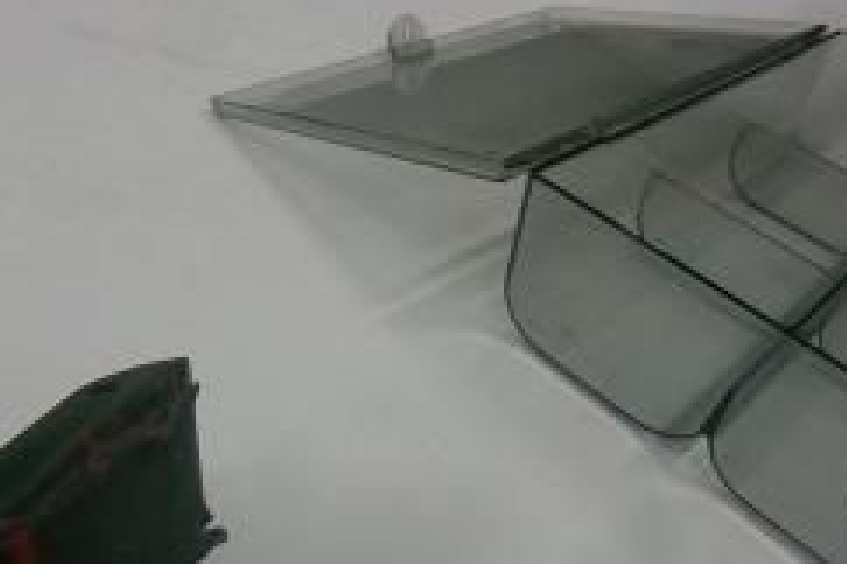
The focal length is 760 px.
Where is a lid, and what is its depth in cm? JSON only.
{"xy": [561, 68], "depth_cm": 31.0}
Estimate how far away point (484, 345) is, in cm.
19.2
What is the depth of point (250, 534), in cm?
14.5
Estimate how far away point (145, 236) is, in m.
0.200
